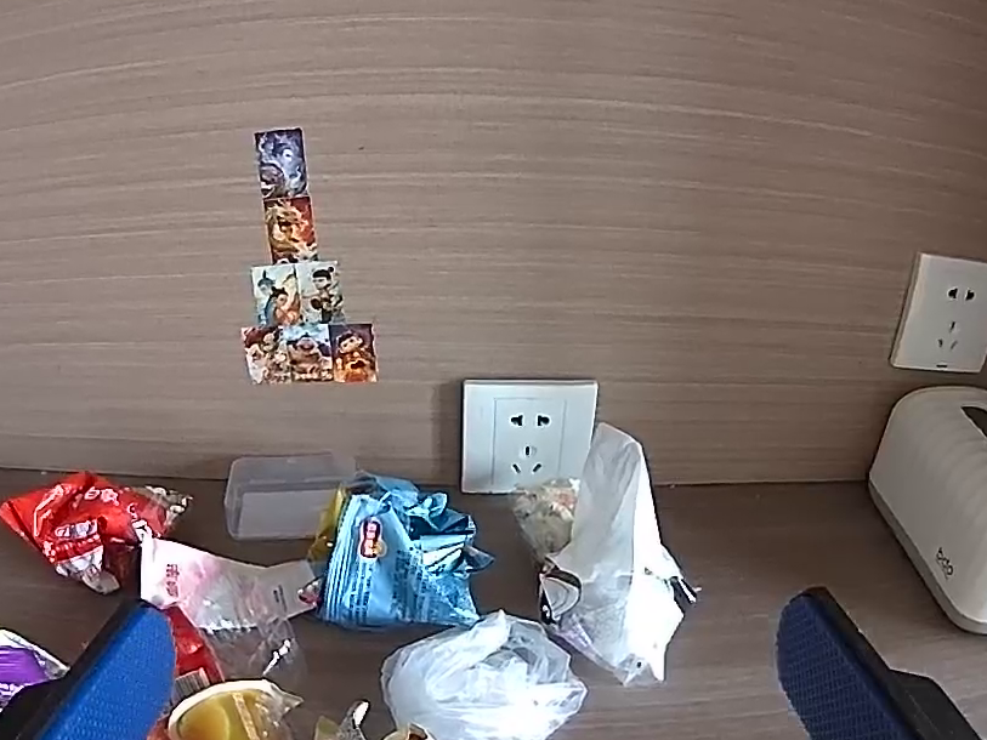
If a tool sweeps the socket leftward in the camera image, does the socket get closer to the red packet @ (78, 527)?

yes

To avoid crossing, the arm entering from the image's right edge should take which object, the red packet @ (78, 527) or the blue packet @ (400, 563)?

the blue packet

